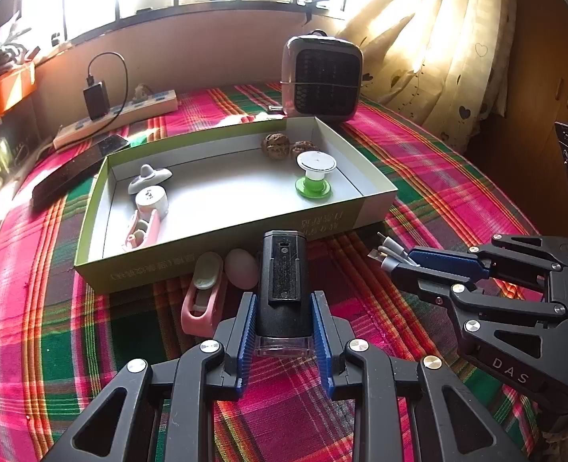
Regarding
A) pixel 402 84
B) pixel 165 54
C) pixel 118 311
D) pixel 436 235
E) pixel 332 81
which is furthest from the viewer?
pixel 402 84

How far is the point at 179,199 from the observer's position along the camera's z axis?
0.667 ft

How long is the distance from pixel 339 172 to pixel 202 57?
1.458ft

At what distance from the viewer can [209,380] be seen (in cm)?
6.5

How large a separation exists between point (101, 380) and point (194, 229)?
0.131 meters

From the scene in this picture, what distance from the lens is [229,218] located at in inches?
7.58

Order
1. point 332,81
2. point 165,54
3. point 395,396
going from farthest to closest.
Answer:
point 165,54 → point 332,81 → point 395,396

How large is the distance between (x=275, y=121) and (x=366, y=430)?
270 mm

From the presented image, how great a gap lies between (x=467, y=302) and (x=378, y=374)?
0.066 m

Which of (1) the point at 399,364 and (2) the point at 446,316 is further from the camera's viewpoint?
(2) the point at 446,316

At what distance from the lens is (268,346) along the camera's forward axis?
0.313 ft

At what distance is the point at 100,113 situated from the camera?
1.020 feet

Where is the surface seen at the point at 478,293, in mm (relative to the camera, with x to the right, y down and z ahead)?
(101, 32, 95)

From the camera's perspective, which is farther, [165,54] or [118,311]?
[165,54]

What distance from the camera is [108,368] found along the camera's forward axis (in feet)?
0.340

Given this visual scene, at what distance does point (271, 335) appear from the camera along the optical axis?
0.097 m

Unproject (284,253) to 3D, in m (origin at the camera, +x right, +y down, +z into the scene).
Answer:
(0.000, 0.011, 0.125)

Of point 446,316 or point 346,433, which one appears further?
point 446,316

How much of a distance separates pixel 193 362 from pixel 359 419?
0.053m

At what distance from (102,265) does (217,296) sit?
0.074 m

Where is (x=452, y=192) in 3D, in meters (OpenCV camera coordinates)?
(0.213, -0.049, 0.254)

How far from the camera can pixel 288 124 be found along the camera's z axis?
0.260m

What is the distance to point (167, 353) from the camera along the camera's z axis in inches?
4.68
